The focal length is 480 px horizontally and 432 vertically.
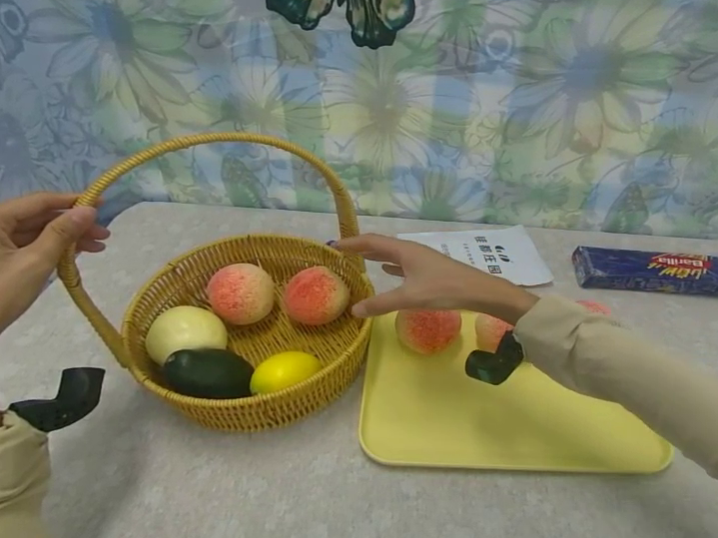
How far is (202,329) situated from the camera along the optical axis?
20.05 inches

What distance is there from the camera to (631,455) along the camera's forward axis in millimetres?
441

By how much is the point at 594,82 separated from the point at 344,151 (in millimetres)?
352

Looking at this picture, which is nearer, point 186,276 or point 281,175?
point 186,276

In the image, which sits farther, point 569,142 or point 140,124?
point 140,124

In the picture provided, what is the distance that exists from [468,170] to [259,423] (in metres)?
0.451

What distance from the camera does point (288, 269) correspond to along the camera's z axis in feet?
2.028

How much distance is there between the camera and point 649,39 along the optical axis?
20.03 inches

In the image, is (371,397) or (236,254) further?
(236,254)

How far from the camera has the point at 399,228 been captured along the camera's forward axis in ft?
2.397

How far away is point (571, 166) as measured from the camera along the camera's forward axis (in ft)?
2.119

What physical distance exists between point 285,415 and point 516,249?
1.335ft

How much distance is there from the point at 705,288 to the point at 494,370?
41.1 cm

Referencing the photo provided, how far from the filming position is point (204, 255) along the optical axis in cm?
59.4

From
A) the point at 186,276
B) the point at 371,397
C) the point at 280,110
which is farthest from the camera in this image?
the point at 280,110

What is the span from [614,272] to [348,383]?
0.383 m

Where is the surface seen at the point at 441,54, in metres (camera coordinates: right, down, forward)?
(0.102, -0.300, 0.574)

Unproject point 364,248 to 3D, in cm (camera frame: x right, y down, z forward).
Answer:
(0.6, -2.1, 43.8)

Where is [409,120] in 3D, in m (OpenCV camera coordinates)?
(0.069, -0.230, 0.648)

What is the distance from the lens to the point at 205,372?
458 mm

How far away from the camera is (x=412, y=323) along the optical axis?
1.702ft

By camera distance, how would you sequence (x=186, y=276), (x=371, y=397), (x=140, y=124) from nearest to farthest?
(x=371, y=397) < (x=186, y=276) < (x=140, y=124)

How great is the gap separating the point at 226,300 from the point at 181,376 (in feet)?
0.363
